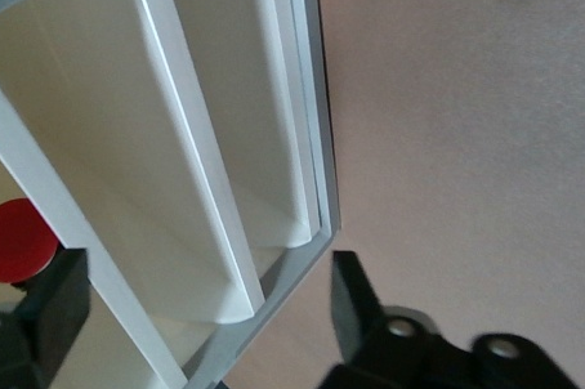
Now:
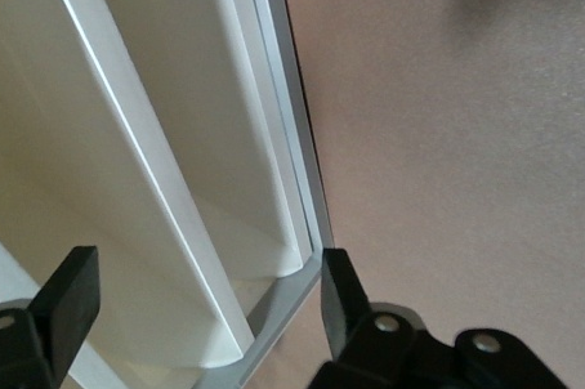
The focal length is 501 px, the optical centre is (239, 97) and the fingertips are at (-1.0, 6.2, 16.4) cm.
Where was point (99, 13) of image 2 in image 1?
[168, 11]
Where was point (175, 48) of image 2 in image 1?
[212, 33]
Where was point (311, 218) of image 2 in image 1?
[322, 197]
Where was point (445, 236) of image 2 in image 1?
[444, 219]
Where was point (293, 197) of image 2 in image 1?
[308, 178]
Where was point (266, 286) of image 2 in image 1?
[276, 255]
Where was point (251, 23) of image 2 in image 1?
[286, 15]
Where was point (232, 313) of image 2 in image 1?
[248, 276]
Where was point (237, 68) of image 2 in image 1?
[270, 58]
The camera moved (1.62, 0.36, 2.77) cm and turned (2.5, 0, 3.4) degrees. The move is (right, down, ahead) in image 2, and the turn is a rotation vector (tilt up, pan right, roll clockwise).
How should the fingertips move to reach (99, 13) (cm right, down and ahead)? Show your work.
In image 1: (168, 11)
Lens distortion: small
Without the rotation = (168, 11) rotated by (-2.5, 0, -3.4) degrees = (164, 38)
Parallax in x = 164 - 99 = 65 px
Pixels from centre = 164 - 239 = -75 px
Depth = (focal length × move right - pixels from centre × move ahead) / parallax = (501 × 1.62 - (-75) × 2.77) / 65 = (811.62 - (-207.75)) / 65 = 1019.37 / 65 = 15.7 cm
Right of the camera = (x - centre x) × depth / focal length = (99 - 239) × 15.7 / 501 = -4.4 cm
Down from the camera = (y - centre y) × depth / focal length = (13 - 97) × 15.7 / 501 = -2.6 cm
From the fingertips = (right, down, depth) - fingertips = (-4.4, -2.6, 15.7) - (-1.0, 6.2, 16.4) = (-3.4, -8.8, -0.7) cm
Between the fingers? no
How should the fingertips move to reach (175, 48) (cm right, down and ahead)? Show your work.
In image 1: (212, 33)
Lens distortion: small
Without the rotation = (212, 33) rotated by (-2.5, 0, -3.4) degrees = (209, 57)
Parallax in x = 209 - 175 = 34 px
Pixels from centre = 209 - 239 = -30 px
Depth = (focal length × move right - pixels from centre × move ahead) / parallax = (501 × 1.62 - (-30) × 2.77) / 34 = (811.62 - (-83.1)) / 34 = 894.72 / 34 = 26.3 cm
Right of the camera = (x - centre x) × depth / focal length = (175 - 239) × 26.3 / 501 = -3.4 cm
Down from the camera = (y - centre y) × depth / focal length = (48 - 97) × 26.3 / 501 = -2.6 cm
From the fingertips = (right, down, depth) - fingertips = (-3.4, -2.6, 26.3) - (-1.0, 6.2, 16.4) = (-2.4, -8.8, 9.9) cm
Between the fingers? no
